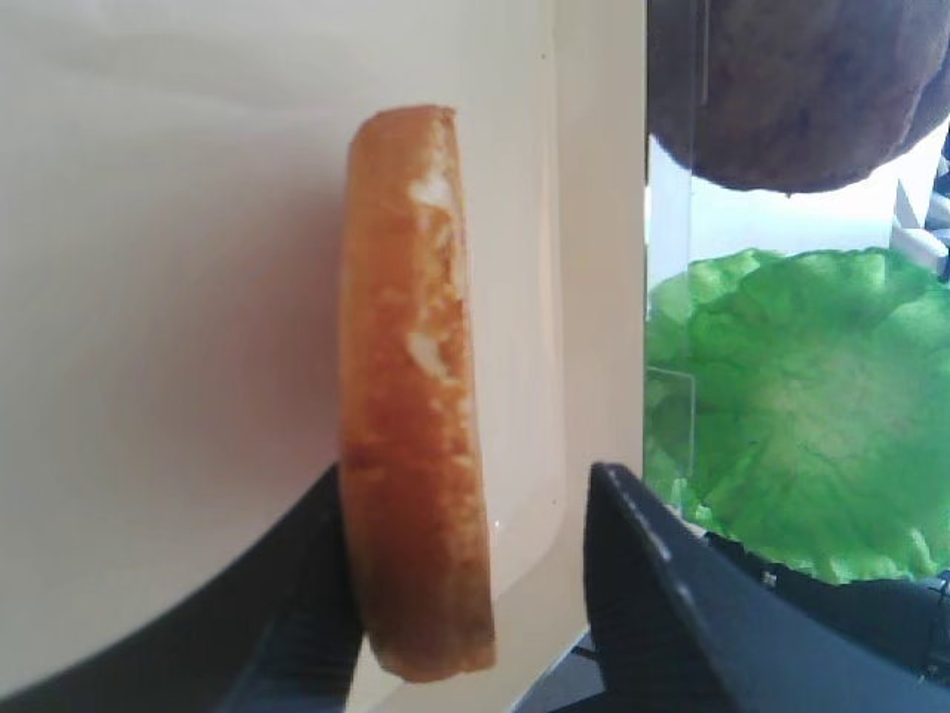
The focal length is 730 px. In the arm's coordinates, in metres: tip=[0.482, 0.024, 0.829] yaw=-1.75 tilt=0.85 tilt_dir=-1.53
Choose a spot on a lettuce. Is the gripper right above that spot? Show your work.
Lettuce: at (806, 363)
Going straight down, the gripper lands at: (300, 423)
Error right in the image ~ 0.162 m
Error up in the image ~ -0.010 m (as if seen from straight overhead; perspective puts the point's pixel above the landing spot)
Image right, in the arm's axes = (cos(yaw), sin(yaw)) = (cos(-1.75), sin(-1.75)) = (-0.178, -0.984)
Image up, in the arm's axes = (-sin(yaw), cos(yaw)) = (0.984, -0.178)
Move = error right * image right + error up * image up = 0.162 * (-0.178, -0.984) + (-0.010) * (0.984, -0.178) = (-0.039, -0.158) m
New position = tip + move = (0.482, 0.024) + (-0.039, -0.158) = (0.443, -0.134) m
Distance to move = sqrt((-0.039)**2 + (-0.158)**2) = 0.163 m
Lined up (within 0.02 m)? 0.163 >= 0.02, so no
